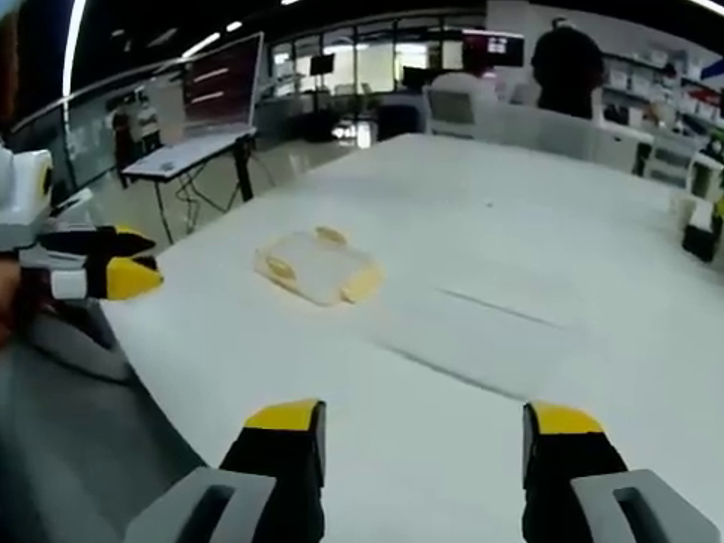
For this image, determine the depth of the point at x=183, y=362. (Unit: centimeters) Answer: About 32cm.
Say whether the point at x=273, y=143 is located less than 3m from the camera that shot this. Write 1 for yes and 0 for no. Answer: 0
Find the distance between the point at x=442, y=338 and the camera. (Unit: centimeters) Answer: About 31cm.
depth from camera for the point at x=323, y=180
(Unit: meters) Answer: About 0.77m.
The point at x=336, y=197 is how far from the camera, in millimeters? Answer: About 660mm.
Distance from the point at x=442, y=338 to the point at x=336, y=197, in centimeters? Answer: About 44cm.
